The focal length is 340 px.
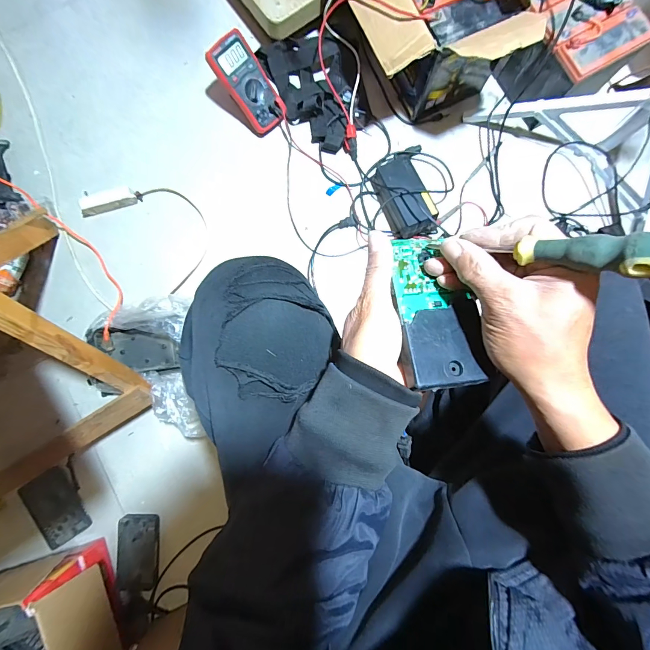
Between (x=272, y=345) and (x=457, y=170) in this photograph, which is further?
(x=457, y=170)

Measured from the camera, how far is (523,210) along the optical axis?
2.612ft

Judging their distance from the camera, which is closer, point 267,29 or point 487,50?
point 487,50

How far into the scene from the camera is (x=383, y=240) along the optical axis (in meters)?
0.28

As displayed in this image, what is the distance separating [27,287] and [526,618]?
3.447 ft

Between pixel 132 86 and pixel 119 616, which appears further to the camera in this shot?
pixel 132 86

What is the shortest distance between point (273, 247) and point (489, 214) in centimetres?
52.0

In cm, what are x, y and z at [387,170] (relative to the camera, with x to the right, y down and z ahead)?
(14.0, -34.3, 75.8)

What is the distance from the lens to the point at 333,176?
2.671 ft

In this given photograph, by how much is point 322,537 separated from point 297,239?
676mm

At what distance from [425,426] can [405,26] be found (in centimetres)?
72.8

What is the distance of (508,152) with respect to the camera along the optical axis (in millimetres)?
807

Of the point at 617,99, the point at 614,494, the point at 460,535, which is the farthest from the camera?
the point at 617,99

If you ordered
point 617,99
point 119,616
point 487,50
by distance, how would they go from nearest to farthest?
point 487,50, point 617,99, point 119,616

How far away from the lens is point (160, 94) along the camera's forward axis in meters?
0.82

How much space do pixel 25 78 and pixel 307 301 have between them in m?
1.05

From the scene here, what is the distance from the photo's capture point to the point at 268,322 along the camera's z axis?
0.935 feet

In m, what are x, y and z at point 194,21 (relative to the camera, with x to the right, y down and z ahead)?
(-0.314, -0.729, 0.821)

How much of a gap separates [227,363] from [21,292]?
2.688 feet

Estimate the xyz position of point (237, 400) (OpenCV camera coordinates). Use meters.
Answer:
(-0.073, 0.063, 0.286)

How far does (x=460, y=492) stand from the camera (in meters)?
0.35

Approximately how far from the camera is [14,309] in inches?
19.79

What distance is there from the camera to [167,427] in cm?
78.2
